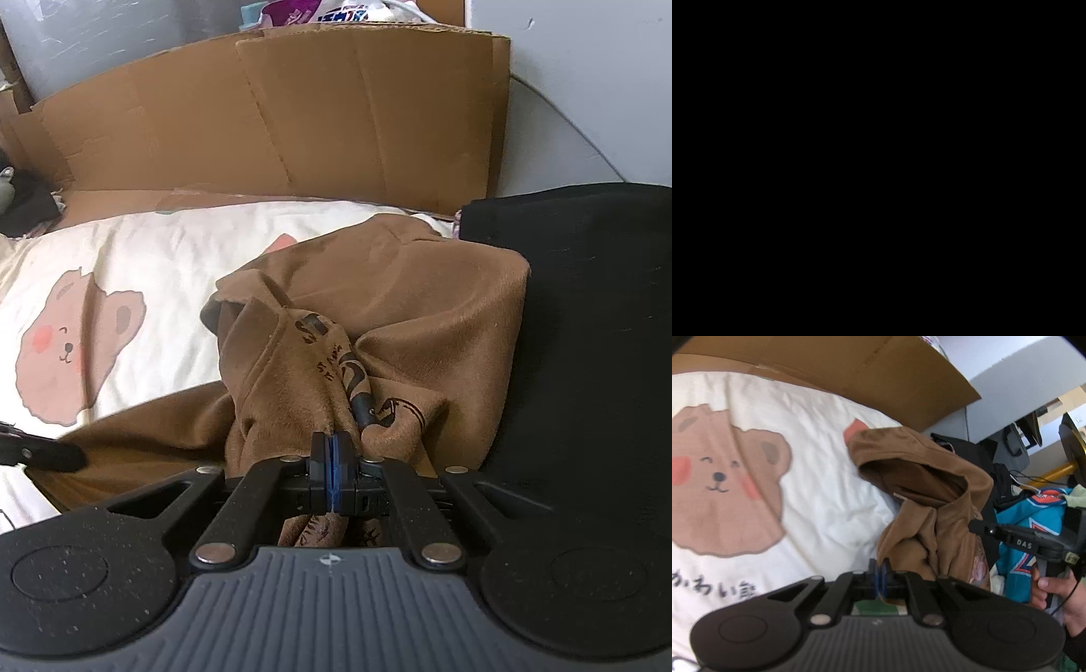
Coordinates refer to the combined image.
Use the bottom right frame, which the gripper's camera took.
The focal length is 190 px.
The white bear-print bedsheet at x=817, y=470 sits 255 millimetres from the camera.
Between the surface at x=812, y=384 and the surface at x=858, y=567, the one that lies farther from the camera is the surface at x=812, y=384.
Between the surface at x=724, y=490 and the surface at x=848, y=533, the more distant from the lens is the surface at x=848, y=533.
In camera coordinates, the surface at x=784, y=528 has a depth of 198 millimetres.
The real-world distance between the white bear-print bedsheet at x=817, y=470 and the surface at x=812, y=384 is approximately 250 millimetres.
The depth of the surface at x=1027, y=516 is 447 millimetres.
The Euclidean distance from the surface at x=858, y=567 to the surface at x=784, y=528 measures 103 millimetres.
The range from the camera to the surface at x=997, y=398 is 379 millimetres.
